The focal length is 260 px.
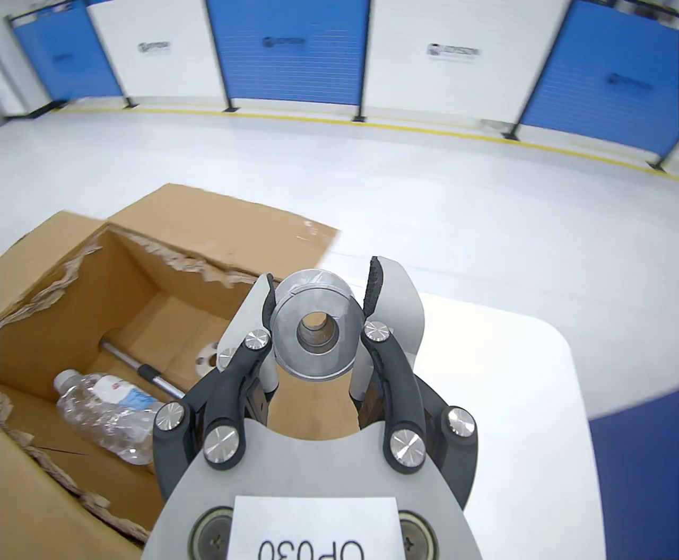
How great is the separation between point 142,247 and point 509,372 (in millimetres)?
560

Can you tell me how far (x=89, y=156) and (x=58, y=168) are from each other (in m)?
0.268

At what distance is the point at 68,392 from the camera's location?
325 mm

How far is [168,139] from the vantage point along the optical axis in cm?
227.3

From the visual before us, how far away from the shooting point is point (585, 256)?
4.482ft

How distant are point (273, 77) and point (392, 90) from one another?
1170 mm

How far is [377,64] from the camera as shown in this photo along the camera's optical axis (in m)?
2.153

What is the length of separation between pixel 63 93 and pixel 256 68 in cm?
273.0

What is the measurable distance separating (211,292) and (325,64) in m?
2.733

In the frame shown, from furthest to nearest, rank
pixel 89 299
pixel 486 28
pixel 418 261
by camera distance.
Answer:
pixel 486 28 > pixel 418 261 > pixel 89 299

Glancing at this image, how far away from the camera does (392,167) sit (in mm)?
1915

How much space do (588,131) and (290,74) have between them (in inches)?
111.87

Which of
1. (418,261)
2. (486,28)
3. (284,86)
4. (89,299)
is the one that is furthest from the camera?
(284,86)

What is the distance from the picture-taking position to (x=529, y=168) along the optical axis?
1961 mm

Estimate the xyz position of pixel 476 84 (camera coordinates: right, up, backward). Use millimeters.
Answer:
(1322, 1666, -2079)

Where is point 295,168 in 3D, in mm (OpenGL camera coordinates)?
(-239, 800, -1913)

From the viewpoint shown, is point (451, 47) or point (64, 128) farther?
point (64, 128)

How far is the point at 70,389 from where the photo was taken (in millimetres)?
329

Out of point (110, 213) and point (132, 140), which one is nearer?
point (110, 213)

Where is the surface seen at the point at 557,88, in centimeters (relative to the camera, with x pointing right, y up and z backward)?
(197.8, 158.8, -191.9)

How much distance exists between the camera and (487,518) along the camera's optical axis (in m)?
0.270

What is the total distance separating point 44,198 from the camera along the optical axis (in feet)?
5.847

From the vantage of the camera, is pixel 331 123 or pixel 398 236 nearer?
pixel 398 236
